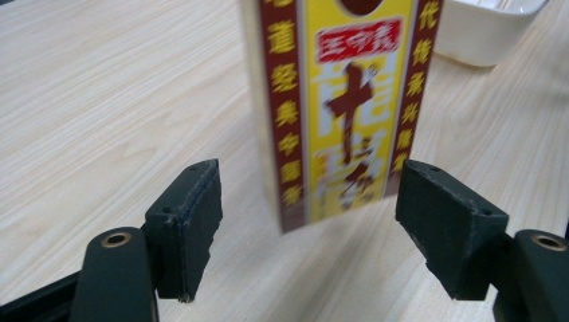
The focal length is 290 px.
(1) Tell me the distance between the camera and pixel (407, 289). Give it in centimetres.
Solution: Around 14.5 centimetres.
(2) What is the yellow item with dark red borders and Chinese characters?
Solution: A printed packaging box
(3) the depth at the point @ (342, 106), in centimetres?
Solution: Roughly 11.6 centimetres from the viewpoint.
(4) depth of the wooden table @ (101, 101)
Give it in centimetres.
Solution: It's about 24.3 centimetres away.
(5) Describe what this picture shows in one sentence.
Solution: A yellow and dark red box with Chinese characters is between two black gripper fingers above a light wood-grain surface, with part of a white container behind it.
